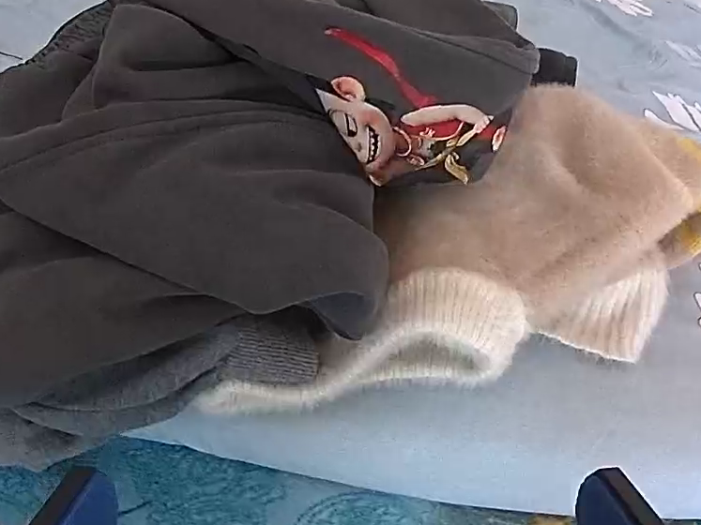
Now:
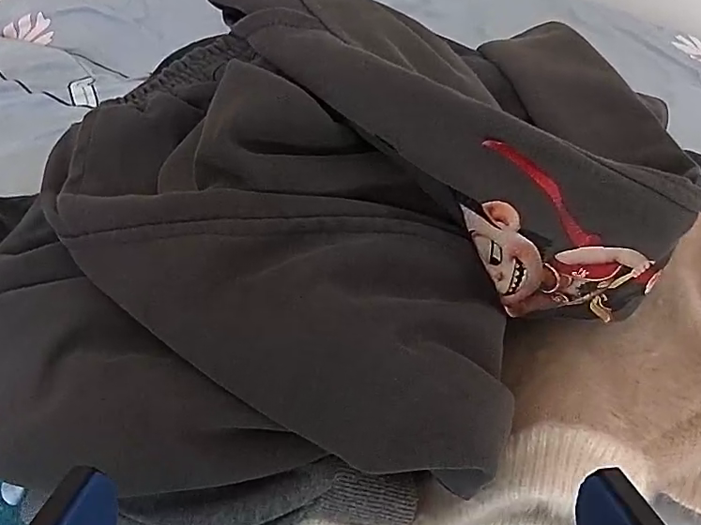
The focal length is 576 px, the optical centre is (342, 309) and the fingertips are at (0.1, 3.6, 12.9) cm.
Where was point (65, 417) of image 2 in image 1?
[1, 330]
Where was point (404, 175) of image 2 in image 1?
[269, 78]
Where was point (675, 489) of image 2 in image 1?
[560, 330]
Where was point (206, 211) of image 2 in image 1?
[106, 124]
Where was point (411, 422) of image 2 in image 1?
[294, 261]
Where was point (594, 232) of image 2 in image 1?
[431, 94]
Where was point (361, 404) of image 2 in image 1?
[252, 258]
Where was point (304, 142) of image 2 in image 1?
[182, 59]
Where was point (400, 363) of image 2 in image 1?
[279, 216]
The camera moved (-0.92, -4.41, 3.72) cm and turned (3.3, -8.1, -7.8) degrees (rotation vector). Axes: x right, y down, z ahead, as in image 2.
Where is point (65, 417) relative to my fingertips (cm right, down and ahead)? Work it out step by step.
In image 1: (1, 330)
Lens distortion: too large to triangulate
Depth ≈ 23.3 cm
Right of the camera ≈ -12.4 cm
Down from the camera ≈ 4.9 cm
From the fingertips = (right, down, depth) - fingertips = (-12.4, 4.9, 23.3) - (0.1, 3.6, 12.9) = (-12.5, 1.3, 10.4) cm
Would closing now pinch that exact spot? no
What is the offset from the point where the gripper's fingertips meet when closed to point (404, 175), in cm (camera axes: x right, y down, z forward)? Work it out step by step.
In image 1: (269, 78)
Lens distortion: too large to triangulate
Depth ≈ 22.8 cm
Right of the camera = (x - centre x) × depth / focal length = (404 - 342) × 22.8 / 576 = 2.5 cm
Down from the camera = (y - centre y) × depth / focal length = (175 - 309) × 22.8 / 576 = -5.3 cm
From the fingertips = (right, down, depth) - fingertips = (2.5, -5.3, 22.8) - (0.1, 3.6, 12.9) = (2.4, -8.9, 9.9) cm
Would closing now pinch that exact spot? no
